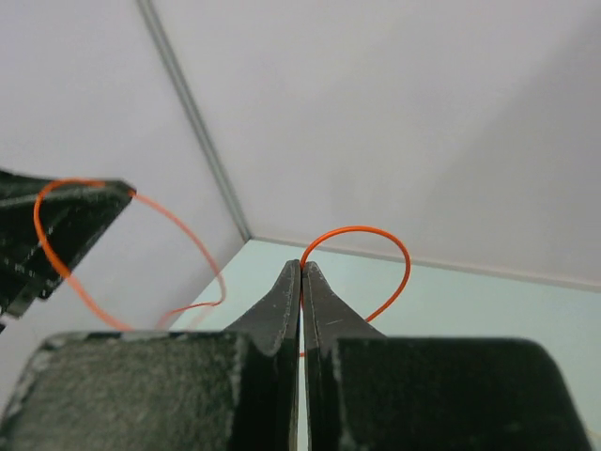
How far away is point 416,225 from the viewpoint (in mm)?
886

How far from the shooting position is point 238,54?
0.82 metres

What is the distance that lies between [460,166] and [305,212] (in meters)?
0.45

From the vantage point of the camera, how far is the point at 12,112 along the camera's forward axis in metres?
0.69

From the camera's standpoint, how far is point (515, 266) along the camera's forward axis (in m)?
0.82

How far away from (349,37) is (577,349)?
70.6cm

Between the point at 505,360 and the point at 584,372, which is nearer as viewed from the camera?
the point at 505,360

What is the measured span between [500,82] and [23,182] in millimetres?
664

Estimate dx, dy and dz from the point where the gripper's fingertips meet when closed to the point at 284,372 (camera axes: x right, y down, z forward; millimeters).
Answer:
(-1, 2, -103)

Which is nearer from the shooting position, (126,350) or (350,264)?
(126,350)

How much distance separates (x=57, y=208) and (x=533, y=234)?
813 mm

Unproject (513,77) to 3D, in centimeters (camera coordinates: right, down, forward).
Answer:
(34.0, -24.5, 59.2)

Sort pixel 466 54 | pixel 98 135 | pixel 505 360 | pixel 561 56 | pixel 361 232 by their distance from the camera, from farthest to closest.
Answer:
pixel 361 232 → pixel 98 135 → pixel 466 54 → pixel 561 56 → pixel 505 360

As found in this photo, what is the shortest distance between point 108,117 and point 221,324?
0.57 meters

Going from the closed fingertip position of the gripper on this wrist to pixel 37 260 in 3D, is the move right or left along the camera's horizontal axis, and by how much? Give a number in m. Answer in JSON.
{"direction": "left", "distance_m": 0.169}

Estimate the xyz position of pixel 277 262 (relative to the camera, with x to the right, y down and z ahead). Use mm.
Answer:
(-81, 103, 1098)

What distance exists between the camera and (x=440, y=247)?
0.89 m

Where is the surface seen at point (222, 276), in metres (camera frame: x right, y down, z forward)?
(-0.249, 0.146, 1.108)

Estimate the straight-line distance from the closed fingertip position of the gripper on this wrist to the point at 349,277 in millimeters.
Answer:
828

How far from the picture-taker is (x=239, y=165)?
1064 mm

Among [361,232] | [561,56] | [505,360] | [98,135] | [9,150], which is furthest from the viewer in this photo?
[361,232]

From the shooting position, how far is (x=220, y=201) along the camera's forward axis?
1169 millimetres

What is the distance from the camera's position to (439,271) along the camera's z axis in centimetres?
89.2

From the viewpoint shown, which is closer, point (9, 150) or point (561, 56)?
point (561, 56)

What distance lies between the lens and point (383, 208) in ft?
2.95

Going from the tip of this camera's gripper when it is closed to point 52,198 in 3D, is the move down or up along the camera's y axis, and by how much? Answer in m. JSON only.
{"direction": "up", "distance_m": 0.035}

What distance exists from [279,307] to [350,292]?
84.3cm
